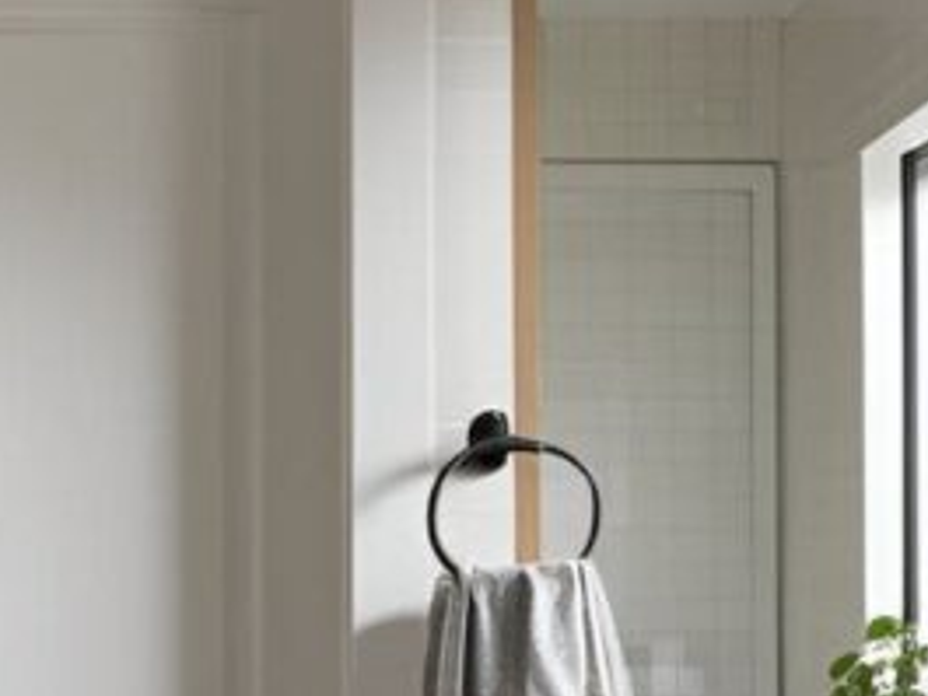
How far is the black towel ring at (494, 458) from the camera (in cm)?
289.6
